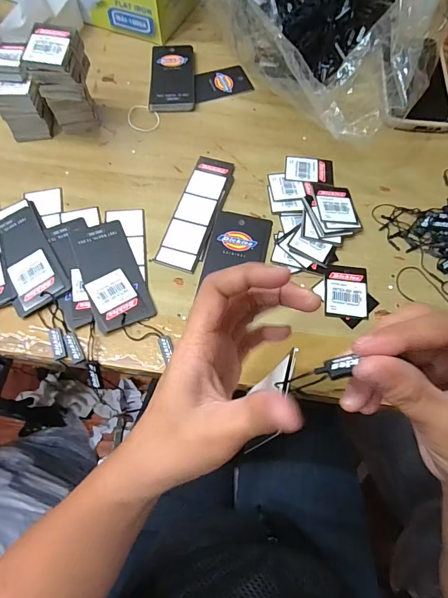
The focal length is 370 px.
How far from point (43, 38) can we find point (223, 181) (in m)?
0.205

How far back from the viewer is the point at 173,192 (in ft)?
1.249

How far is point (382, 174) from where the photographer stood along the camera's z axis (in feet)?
1.299

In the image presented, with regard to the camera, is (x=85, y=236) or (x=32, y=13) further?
(x=32, y=13)

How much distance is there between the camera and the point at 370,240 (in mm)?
359

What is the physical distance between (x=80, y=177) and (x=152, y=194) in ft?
0.263

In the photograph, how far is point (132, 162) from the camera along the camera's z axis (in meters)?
0.401

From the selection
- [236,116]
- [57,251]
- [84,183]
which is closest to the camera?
[57,251]

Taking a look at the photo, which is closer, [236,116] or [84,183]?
[84,183]

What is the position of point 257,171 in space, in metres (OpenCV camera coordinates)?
(0.035, -0.135, 0.396)

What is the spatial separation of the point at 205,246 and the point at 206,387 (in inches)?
7.81

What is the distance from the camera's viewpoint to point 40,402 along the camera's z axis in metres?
1.068

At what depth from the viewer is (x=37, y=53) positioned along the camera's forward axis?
13.01 inches

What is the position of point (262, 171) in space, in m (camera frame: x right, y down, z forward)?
(0.041, -0.134, 0.395)

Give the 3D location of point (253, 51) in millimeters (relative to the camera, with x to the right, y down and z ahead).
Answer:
(37, -308, 466)

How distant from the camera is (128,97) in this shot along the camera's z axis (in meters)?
0.441

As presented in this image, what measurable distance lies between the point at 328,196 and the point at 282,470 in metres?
0.324

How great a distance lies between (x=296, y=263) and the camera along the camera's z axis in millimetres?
345

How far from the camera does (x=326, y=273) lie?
342mm

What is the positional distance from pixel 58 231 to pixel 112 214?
0.052 metres

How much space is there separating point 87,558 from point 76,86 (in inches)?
15.23

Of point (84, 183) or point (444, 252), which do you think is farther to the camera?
point (84, 183)

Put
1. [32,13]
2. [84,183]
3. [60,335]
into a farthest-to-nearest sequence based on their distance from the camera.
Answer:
[32,13] > [84,183] > [60,335]
